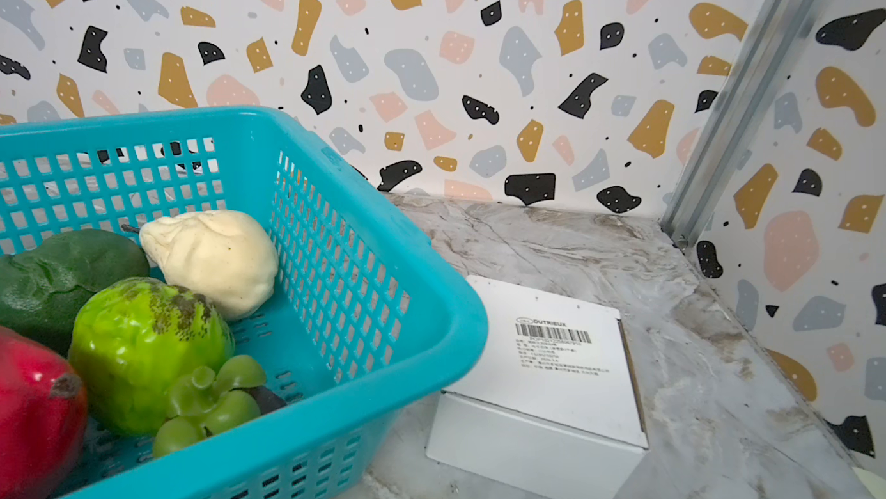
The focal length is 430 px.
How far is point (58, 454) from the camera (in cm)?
16.9
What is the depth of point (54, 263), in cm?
23.5
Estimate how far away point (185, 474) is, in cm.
11.4
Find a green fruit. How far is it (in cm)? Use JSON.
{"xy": [149, 329], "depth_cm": 20.1}
